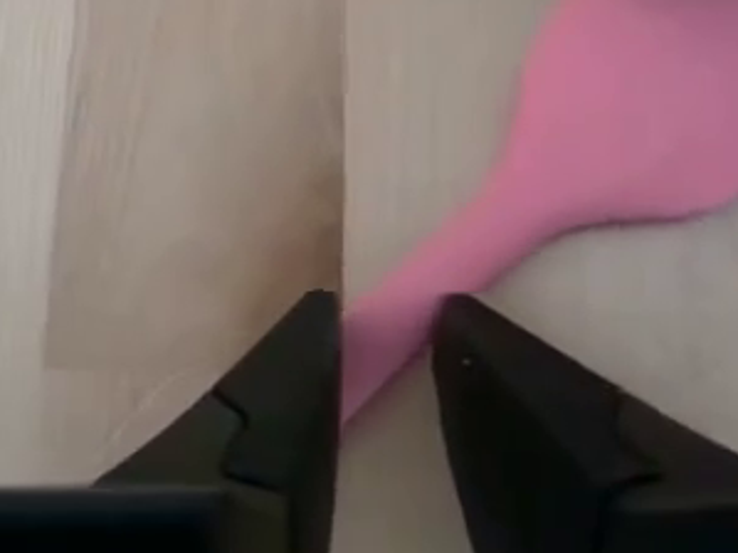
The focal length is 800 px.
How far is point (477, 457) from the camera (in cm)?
8.6
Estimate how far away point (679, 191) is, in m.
0.097
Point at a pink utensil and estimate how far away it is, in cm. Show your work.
Pixel: (707, 50)
Endpoints: (531, 47), (692, 214)
Apparent size = √((692 − 531)² + (214 − 47)²) = 232 px
Physical size ≈ 2.8 cm
Distance from the camera = focal length × physical size ÷ apparent size = 800 × 2.8 ÷ 232 = 9.7 cm
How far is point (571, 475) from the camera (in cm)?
6.3
